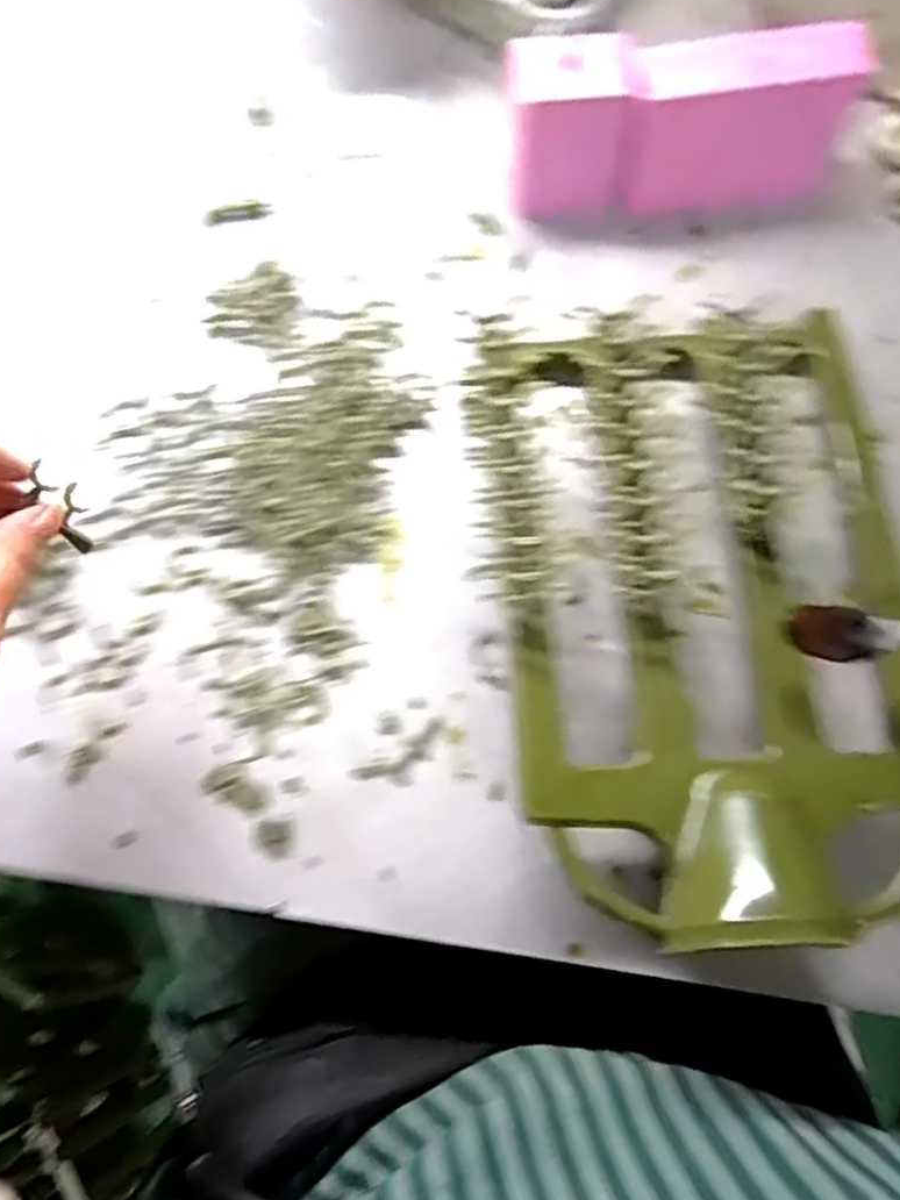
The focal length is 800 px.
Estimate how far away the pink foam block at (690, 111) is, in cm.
40.5
